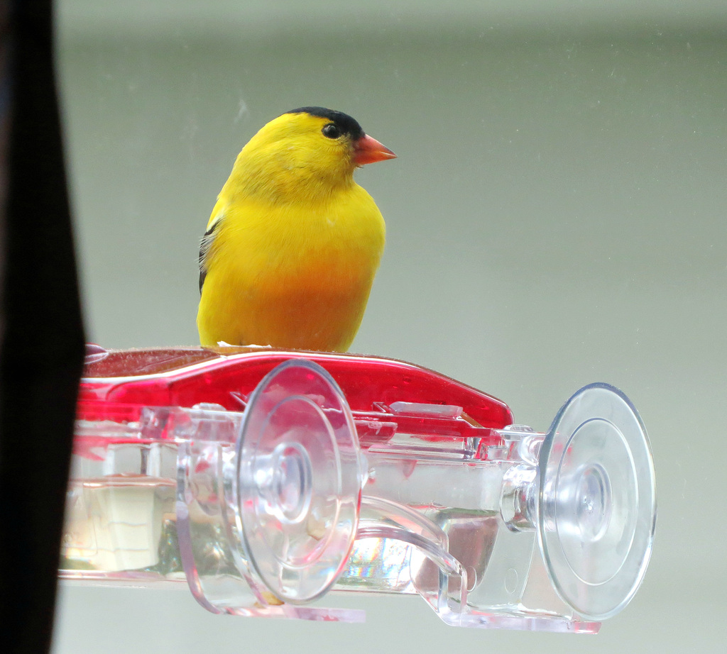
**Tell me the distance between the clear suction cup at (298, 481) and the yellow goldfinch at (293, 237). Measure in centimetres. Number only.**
10.2

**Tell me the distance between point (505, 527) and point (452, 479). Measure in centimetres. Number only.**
1.8

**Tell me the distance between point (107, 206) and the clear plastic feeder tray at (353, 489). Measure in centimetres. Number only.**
21.5

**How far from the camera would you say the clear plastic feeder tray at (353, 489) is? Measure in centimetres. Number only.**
28.2

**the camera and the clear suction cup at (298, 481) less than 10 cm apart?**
No

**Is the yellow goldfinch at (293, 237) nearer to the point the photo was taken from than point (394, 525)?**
No

